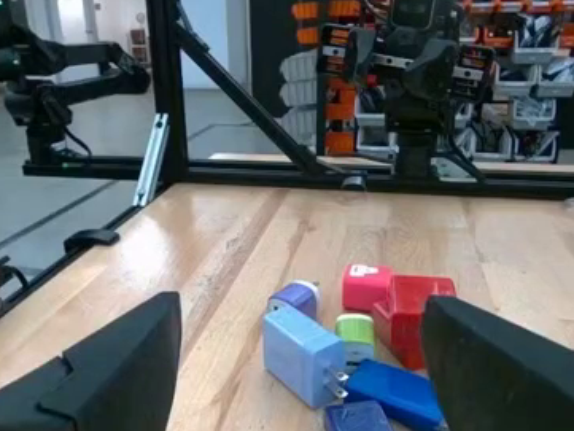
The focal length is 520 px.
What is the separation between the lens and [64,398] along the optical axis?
0.060m

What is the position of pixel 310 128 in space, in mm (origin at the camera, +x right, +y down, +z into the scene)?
(121, -475, 2824)

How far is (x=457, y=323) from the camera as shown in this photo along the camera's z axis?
0.091 metres

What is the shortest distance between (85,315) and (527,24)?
2104 millimetres

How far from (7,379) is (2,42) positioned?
1.789 feet

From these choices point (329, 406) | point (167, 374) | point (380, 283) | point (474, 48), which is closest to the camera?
point (167, 374)

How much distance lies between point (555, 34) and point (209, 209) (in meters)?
1.868

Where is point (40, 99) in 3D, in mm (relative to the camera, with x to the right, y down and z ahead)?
(-384, -181, 772)

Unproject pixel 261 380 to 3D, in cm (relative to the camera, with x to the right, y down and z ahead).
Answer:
(-1.9, 11.7, 36.1)

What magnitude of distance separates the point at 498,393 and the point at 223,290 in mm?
415

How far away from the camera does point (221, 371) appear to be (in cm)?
36.9

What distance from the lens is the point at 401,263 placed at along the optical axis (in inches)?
21.10

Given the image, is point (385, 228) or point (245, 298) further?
point (385, 228)

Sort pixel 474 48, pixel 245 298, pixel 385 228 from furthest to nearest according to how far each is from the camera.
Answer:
1. pixel 385 228
2. pixel 474 48
3. pixel 245 298

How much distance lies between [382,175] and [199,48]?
1.035ft

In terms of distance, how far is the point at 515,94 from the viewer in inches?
82.93

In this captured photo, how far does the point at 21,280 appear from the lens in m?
0.479

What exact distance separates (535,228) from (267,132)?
1.208 feet

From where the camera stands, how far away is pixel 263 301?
464mm

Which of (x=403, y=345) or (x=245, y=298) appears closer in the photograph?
(x=403, y=345)

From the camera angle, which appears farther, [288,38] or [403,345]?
[288,38]

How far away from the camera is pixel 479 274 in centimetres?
50.9

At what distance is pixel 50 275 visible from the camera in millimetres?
507
